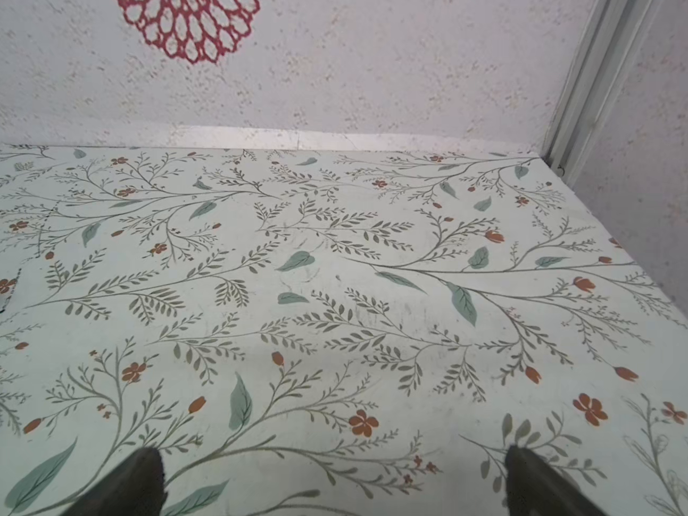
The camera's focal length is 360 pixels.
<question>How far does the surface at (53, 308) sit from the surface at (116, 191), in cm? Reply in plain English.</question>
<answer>distance from the surface at (116, 191) to the surface at (53, 308) is roughly 15.2 centimetres</answer>
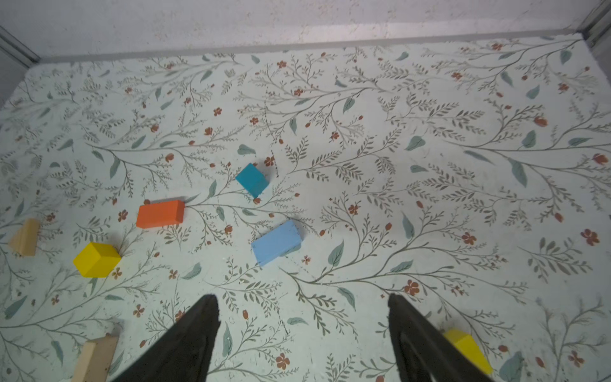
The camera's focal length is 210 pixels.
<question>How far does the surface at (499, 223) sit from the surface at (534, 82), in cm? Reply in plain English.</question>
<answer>distance from the surface at (534, 82) to the surface at (499, 223) is roughly 23.1 centimetres</answer>
